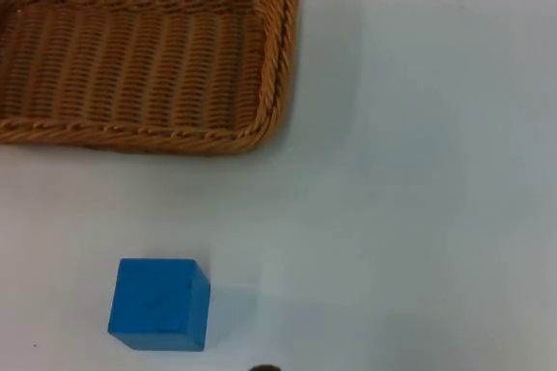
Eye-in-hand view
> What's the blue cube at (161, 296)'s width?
approx. 64 mm
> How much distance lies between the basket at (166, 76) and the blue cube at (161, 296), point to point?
approx. 205 mm
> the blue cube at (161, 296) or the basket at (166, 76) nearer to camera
the blue cube
